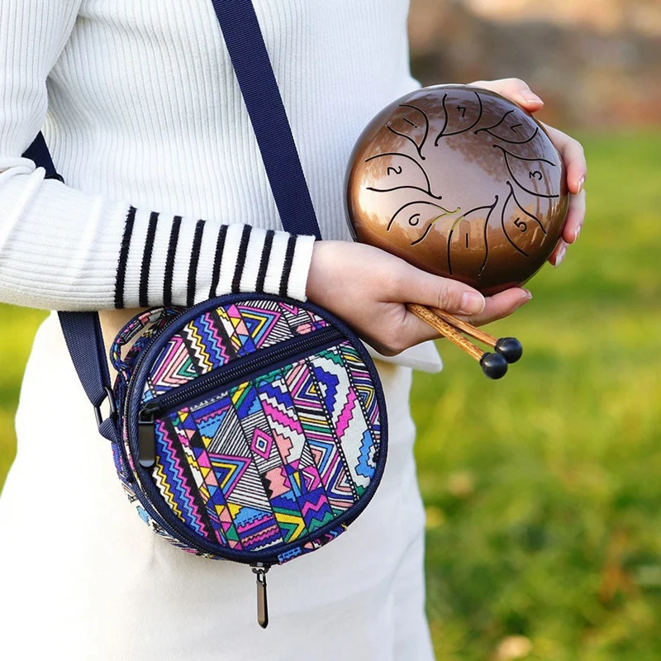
Judging from the image, how far is the striped sleeve cuff @ (x=205, y=261) from the steel tongue drum @ (x=460, y=189)? Roughly is fine.
Answer: 18 cm
Before I do anything, I need to know how wide the steel tongue drum @ (x=460, y=189) is. Roughly is fine.
Answer: 15 cm
Which is bigger, the striped sleeve cuff or the metal zipper slider @ (x=147, y=436)?
Answer: The striped sleeve cuff
Hey, how wide's the metal zipper slider @ (x=147, y=436)? Roughly is fine.
Answer: 1 cm
